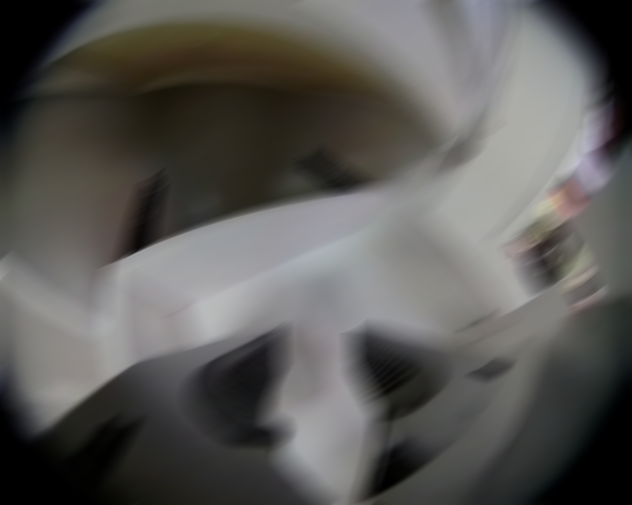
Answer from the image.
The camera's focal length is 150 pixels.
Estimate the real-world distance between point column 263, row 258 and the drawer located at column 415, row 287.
approximately 22.9 centimeters
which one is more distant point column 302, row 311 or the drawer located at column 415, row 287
the drawer located at column 415, row 287
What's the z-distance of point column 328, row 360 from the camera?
approximately 13.6 centimeters
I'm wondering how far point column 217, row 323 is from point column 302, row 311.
approximately 9.8 centimeters
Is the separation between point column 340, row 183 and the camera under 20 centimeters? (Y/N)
N
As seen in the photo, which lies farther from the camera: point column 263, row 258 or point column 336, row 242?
point column 336, row 242
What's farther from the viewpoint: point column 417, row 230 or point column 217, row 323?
point column 417, row 230
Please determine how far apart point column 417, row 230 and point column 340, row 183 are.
approximately 19.1 centimeters
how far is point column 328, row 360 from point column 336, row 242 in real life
approximately 16.3 centimeters
